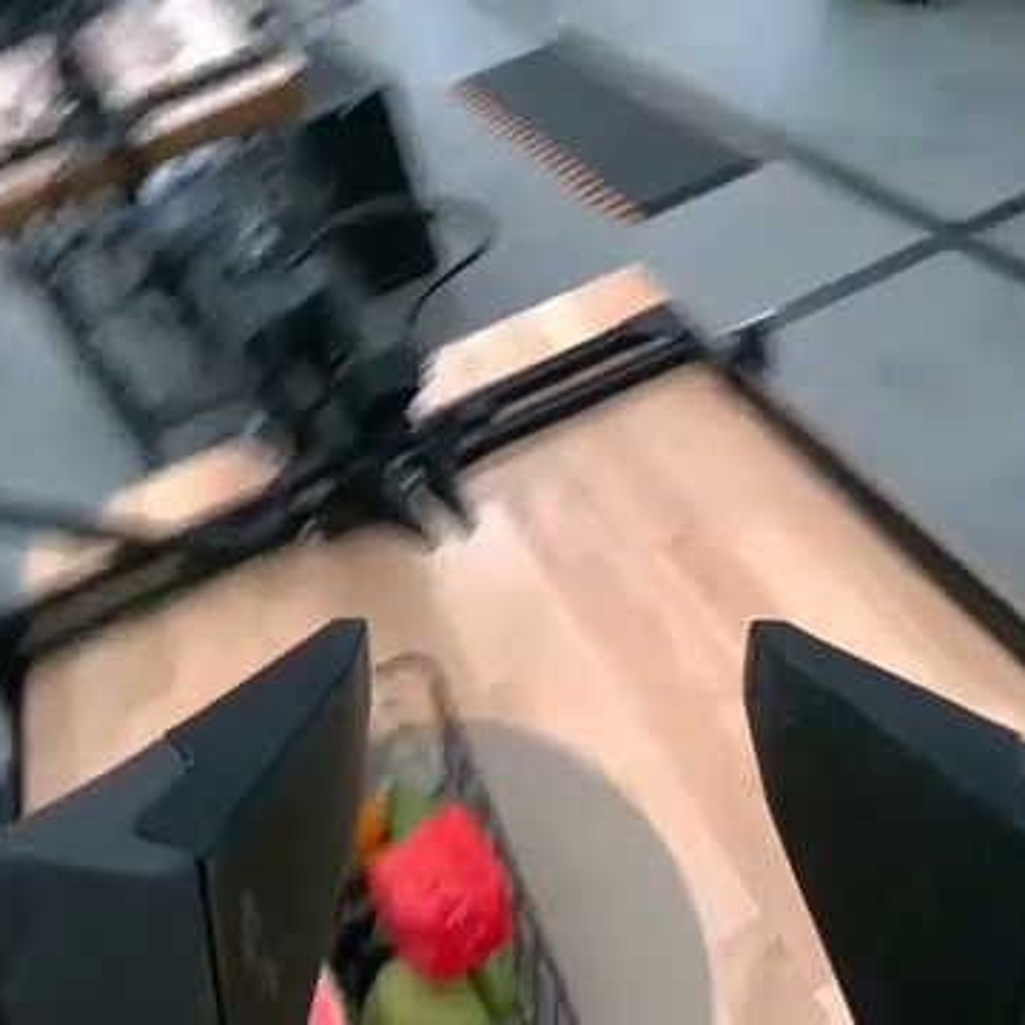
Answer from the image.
Thinking about the basket at <419, 730>, would the red pepper need to go farther away from the camera or closer to the camera to end up in the same spot?
farther

Please say whether the red pepper is narrow enough for gripper fingers that open to 0.03 m.
no

To place the red pepper at the basket at <419, 730>, would a person move it down or up in the picture?
up

